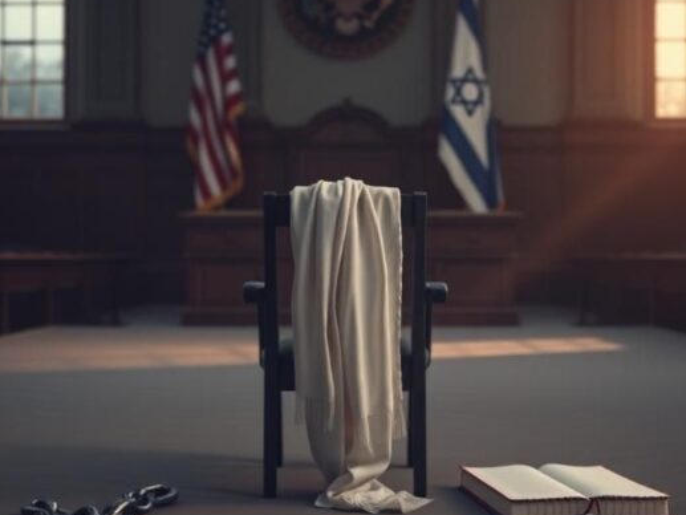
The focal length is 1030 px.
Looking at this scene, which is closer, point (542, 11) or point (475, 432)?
point (475, 432)

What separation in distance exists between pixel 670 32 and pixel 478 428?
7938 mm

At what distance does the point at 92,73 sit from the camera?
1003 cm

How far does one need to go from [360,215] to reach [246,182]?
24.8ft

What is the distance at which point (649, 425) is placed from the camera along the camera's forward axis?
346 cm

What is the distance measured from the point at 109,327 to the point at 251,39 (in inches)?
141

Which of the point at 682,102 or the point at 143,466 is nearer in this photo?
the point at 143,466

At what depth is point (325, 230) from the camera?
2443mm

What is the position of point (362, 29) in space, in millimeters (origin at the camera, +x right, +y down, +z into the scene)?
(194, -2225, 10113)

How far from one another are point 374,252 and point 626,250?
26.5 feet

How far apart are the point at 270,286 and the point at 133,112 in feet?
25.7

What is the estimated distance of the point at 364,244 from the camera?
2483mm

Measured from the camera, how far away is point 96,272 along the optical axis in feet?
29.2

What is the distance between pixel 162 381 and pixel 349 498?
249cm

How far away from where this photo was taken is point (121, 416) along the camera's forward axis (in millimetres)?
3668

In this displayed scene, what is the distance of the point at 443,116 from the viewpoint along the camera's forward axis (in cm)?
888

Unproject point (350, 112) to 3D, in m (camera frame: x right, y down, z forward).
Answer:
(0.08, -1.38, 9.85)

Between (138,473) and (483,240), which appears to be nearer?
(138,473)

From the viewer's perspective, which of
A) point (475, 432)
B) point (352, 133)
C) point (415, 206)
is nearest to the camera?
point (415, 206)

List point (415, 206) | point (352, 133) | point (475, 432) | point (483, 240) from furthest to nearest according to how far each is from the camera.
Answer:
1. point (352, 133)
2. point (483, 240)
3. point (475, 432)
4. point (415, 206)

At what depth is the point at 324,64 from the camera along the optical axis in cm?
1015

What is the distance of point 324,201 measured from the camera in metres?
2.46

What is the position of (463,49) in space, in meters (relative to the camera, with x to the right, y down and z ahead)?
(1.04, -1.79, 8.94)
